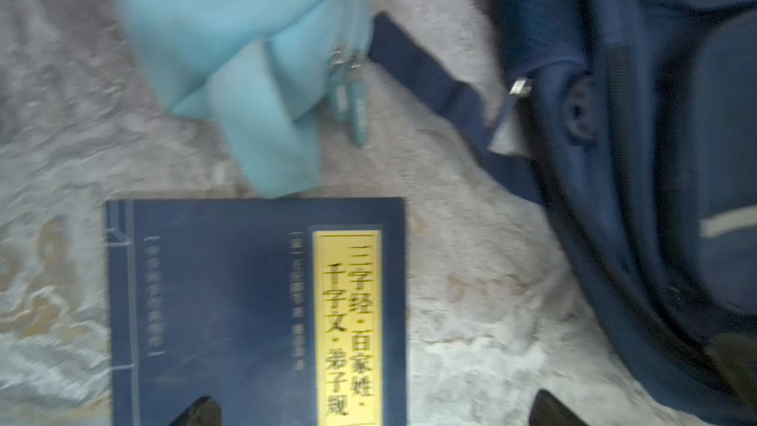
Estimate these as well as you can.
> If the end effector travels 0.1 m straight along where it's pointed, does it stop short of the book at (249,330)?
no
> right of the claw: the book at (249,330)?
no
